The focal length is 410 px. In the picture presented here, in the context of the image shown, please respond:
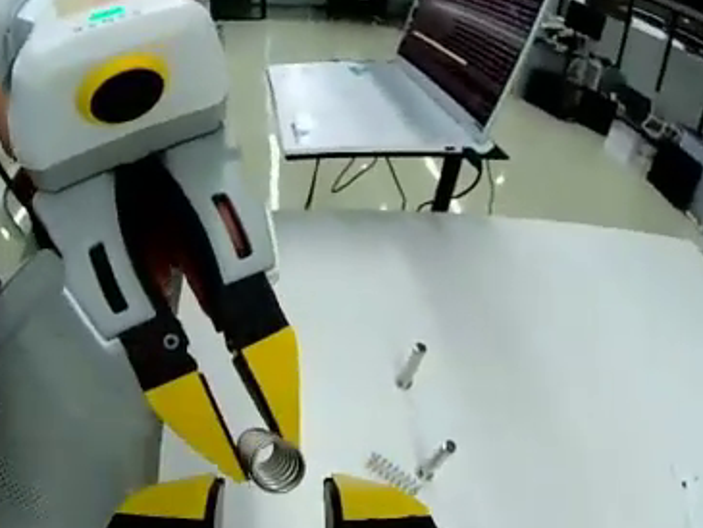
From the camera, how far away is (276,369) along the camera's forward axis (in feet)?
0.458

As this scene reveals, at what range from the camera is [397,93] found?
1.921ft

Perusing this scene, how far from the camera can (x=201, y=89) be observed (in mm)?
114

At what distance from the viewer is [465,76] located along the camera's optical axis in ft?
1.649

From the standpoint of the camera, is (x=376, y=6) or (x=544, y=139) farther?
(x=376, y=6)

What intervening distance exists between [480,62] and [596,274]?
37.2 centimetres

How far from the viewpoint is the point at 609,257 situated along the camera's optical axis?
642mm

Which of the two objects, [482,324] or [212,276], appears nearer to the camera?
[212,276]

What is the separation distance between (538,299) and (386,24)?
227.89 inches

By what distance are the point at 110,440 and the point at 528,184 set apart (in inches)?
112.68

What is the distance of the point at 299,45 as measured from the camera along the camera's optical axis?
4305 millimetres

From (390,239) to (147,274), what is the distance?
1.443ft

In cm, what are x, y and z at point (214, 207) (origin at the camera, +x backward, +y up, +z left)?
(-14.4, 2.2, 5.0)

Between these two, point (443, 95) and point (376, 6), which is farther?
point (376, 6)

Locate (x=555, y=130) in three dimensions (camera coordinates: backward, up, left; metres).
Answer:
(-3.852, 1.448, -2.252)

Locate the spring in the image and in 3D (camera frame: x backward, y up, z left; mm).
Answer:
[272, 457], at (-127, -66, 25)

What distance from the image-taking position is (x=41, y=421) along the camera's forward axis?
7.61 inches

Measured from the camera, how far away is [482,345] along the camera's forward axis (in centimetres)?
43.8
